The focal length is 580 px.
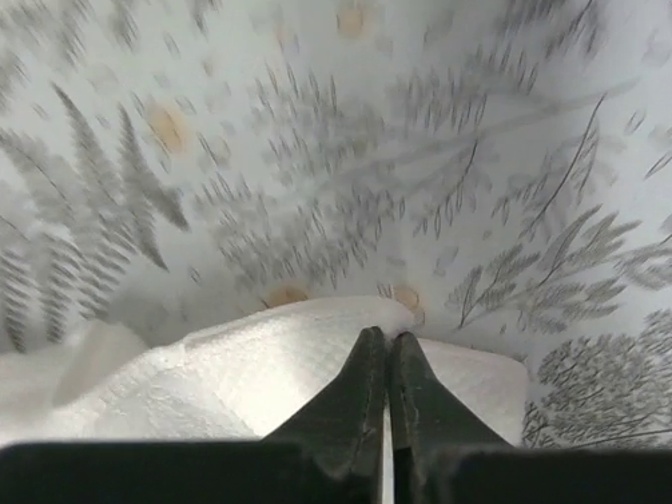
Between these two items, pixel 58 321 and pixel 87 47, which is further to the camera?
pixel 58 321

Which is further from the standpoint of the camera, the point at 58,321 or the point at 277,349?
the point at 58,321

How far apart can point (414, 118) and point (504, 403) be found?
0.335 ft

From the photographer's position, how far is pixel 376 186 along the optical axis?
0.202 metres

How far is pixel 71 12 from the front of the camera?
0.219m

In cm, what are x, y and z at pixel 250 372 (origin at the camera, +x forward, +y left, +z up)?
(18.4, 2.6, -3.8)

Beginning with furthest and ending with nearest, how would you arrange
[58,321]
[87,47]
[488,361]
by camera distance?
1. [58,321]
2. [87,47]
3. [488,361]

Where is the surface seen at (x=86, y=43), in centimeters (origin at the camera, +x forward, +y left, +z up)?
(22.0, 8.9, 7.5)

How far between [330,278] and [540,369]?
0.082 m

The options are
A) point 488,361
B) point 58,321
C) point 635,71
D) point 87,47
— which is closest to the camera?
point 635,71

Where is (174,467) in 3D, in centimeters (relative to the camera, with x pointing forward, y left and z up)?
(3.5, 0.9, -1.3)

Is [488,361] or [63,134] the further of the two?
[63,134]

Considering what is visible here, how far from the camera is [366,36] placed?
19.3 centimetres

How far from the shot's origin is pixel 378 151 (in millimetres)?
200

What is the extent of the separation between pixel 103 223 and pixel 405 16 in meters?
0.137

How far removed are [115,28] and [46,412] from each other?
0.140 metres

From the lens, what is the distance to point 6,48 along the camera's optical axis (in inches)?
9.00

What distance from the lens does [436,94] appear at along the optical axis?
0.627 feet

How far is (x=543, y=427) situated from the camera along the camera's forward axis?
0.203 m

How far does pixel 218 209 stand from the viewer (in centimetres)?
21.9

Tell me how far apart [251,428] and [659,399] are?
0.140 metres

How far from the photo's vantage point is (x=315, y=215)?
0.688ft

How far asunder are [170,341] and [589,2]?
19.2 cm
